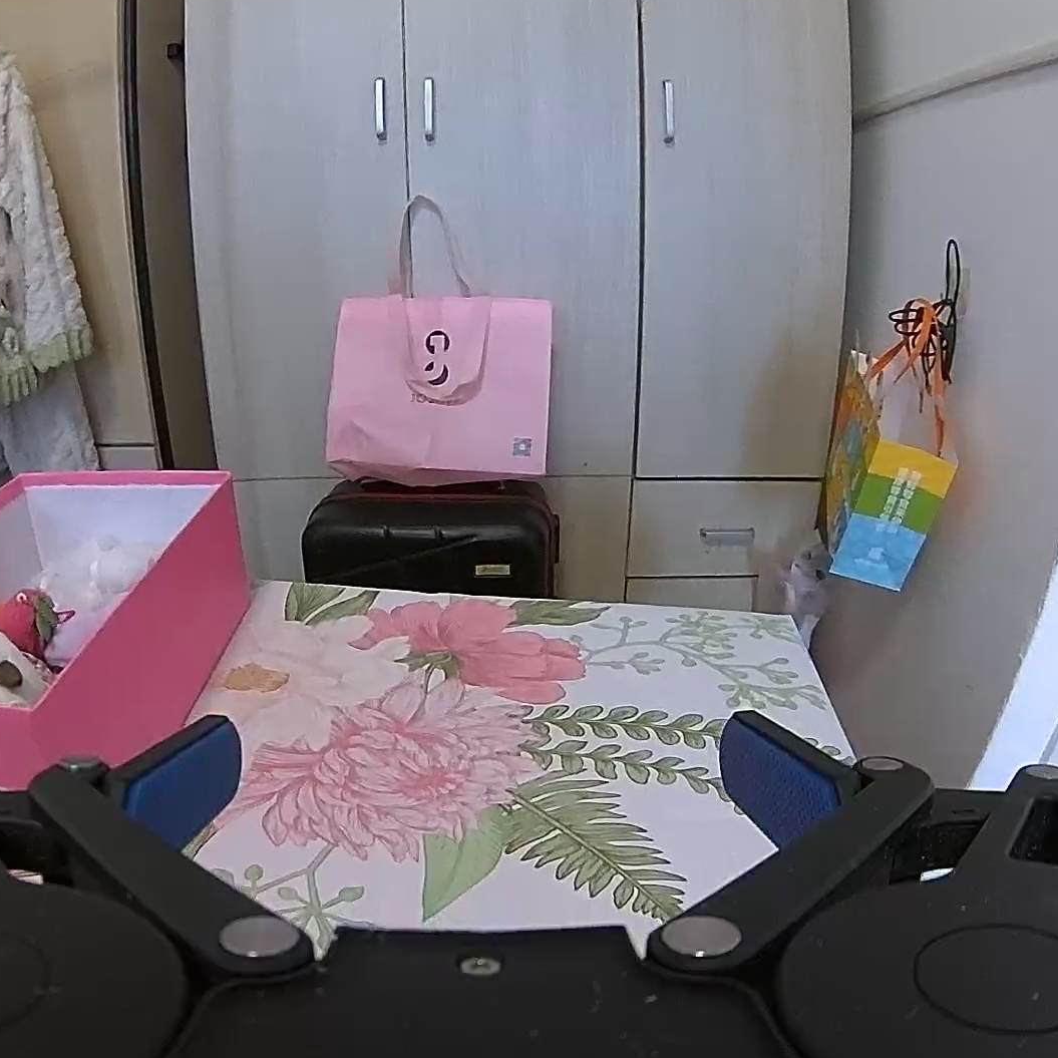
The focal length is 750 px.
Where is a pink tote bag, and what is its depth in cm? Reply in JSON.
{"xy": [441, 386], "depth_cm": 103.1}
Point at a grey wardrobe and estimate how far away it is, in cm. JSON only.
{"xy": [625, 115], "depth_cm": 95.1}
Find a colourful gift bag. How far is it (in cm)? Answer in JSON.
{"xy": [893, 463], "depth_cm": 73.5}
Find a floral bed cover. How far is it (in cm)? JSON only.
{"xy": [452, 762], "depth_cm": 41.8}
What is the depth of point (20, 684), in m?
0.358
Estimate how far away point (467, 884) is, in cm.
33.8
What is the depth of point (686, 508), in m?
1.232
